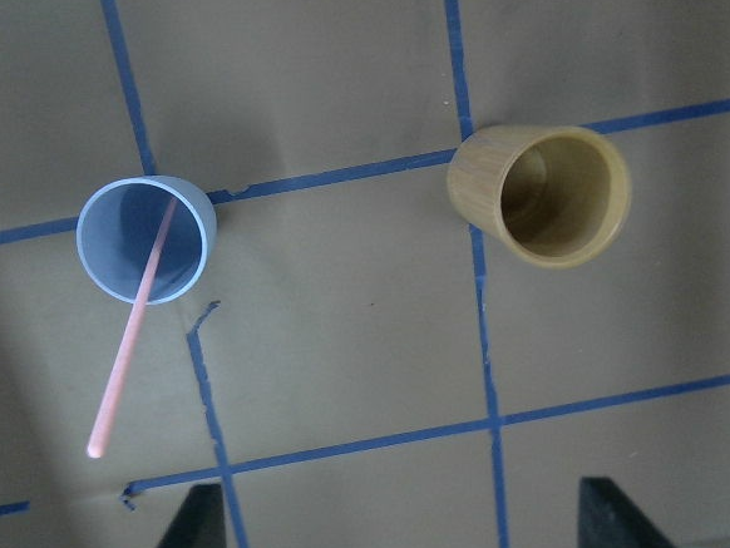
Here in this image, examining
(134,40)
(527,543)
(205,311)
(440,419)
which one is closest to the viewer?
(134,40)

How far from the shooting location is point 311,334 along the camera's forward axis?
1.600 feet

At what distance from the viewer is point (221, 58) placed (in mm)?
427

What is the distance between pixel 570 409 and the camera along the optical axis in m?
0.52

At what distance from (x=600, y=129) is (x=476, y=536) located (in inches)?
15.00

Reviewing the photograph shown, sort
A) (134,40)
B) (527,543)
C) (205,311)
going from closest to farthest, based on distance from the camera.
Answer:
1. (134,40)
2. (205,311)
3. (527,543)

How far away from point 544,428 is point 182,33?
442 mm

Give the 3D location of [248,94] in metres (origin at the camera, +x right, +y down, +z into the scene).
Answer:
(-0.086, -0.133, 0.435)

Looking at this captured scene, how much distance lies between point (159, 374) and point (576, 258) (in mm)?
342

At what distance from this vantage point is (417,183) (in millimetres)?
461

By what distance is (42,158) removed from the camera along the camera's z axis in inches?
17.19

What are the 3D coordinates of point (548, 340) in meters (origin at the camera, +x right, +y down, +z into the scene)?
(0.158, 0.057, 0.504)

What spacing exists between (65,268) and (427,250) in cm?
28.9

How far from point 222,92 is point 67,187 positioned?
141 mm

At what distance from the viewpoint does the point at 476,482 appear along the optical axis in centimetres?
53.6

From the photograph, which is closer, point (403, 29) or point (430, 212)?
point (403, 29)

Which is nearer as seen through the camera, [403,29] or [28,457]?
[403,29]

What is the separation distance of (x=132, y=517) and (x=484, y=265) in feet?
1.27

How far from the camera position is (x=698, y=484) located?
55.4 centimetres

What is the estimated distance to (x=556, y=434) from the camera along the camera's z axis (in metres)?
0.53

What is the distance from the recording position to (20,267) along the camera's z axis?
1.500ft

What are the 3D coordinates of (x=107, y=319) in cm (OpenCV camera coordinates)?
(-21.1, 3.7, 47.2)

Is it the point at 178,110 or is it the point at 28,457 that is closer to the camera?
the point at 178,110
